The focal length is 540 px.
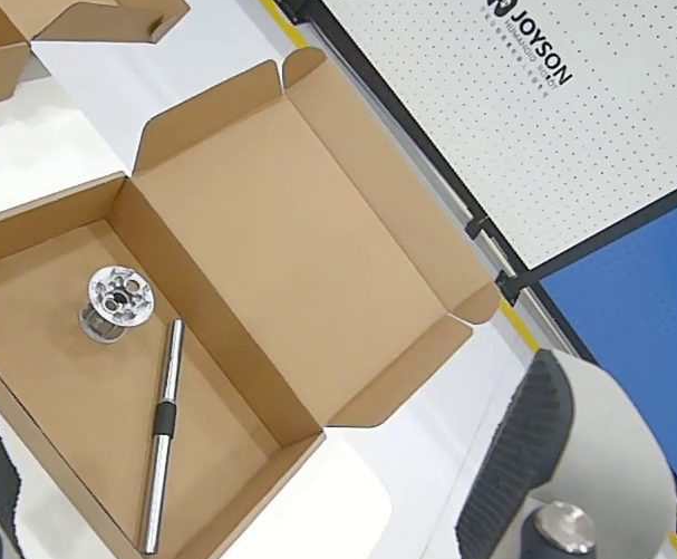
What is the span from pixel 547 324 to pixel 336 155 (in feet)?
6.08

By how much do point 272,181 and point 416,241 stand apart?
16.6cm

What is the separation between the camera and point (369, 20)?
190.0cm

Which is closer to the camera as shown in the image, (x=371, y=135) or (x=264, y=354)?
(x=264, y=354)

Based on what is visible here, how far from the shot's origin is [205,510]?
0.45m

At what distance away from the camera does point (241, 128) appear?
0.54 metres

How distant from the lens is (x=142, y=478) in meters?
0.42

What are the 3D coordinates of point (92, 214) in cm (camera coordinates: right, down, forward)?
(-23.3, -5.8, 49.0)

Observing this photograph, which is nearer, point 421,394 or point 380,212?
point 380,212

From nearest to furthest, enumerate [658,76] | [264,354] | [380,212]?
[264,354] < [380,212] < [658,76]

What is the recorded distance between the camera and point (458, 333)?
1.834 ft

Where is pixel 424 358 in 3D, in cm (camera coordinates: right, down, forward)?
(8.2, 8.3, 53.8)

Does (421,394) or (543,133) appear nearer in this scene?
(421,394)

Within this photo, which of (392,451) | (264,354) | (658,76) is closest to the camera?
(264,354)

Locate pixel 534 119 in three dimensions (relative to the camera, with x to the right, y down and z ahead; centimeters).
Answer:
(64.0, -51.3, 188.2)

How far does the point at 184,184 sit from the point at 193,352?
160 millimetres

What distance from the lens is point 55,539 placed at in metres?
0.37

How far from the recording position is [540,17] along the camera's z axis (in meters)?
1.75

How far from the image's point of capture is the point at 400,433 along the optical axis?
1.44 meters

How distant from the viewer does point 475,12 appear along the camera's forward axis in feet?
5.92

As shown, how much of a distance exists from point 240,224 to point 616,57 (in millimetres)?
1654

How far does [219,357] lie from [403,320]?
0.630ft

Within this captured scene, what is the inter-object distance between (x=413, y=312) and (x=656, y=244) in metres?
1.64
